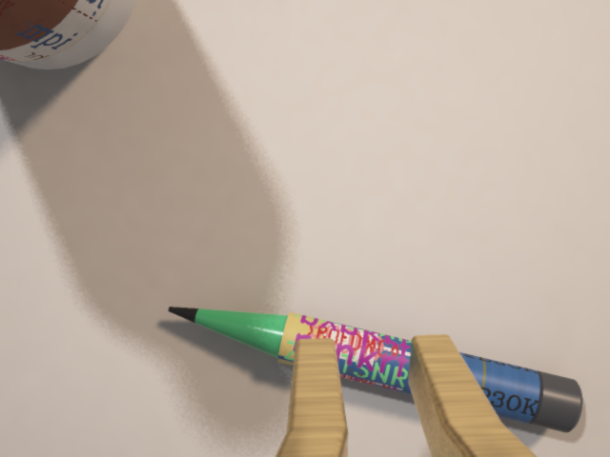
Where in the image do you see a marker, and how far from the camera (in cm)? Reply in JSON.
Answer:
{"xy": [393, 362], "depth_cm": 16.9}

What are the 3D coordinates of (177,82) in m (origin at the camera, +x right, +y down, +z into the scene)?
(-0.039, -0.045, 0.183)

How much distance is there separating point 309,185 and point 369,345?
0.167 feet

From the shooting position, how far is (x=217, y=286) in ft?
0.62

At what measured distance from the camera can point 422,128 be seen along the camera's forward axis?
0.579ft

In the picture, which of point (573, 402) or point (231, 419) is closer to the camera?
point (573, 402)

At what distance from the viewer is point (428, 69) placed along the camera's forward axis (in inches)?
6.88

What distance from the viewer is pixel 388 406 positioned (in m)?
0.19

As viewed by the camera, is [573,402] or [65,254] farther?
[65,254]

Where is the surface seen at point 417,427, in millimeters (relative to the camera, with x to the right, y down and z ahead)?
(35, 62, 185)

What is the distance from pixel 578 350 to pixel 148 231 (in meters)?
0.14

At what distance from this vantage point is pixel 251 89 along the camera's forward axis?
18.1 centimetres

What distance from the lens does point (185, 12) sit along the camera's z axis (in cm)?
18.1

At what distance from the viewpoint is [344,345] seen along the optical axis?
0.559 ft

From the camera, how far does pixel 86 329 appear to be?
0.19 metres

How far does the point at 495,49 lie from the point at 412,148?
36 mm

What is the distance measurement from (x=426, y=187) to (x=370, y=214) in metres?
0.02
